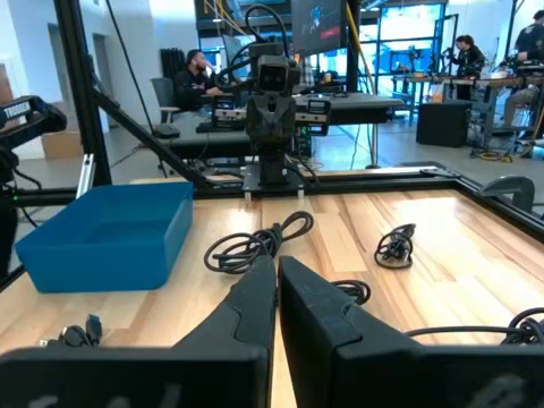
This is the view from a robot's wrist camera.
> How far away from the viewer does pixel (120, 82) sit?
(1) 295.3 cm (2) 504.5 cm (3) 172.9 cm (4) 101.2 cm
(2)
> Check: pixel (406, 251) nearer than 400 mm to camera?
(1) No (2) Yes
(1)
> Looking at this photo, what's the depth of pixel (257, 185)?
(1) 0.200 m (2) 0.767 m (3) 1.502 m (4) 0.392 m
(2)
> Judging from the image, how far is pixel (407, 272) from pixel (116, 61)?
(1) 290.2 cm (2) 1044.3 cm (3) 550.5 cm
(3)
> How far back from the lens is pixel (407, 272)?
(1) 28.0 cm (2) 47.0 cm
(2)
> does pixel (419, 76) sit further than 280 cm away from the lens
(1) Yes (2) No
(1)
